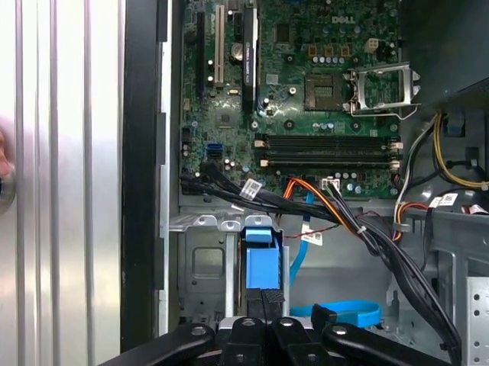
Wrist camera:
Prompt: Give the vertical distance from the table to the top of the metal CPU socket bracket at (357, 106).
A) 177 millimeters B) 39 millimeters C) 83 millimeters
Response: B

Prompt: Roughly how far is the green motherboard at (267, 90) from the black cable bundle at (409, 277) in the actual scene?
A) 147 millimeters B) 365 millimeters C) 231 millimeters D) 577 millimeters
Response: C

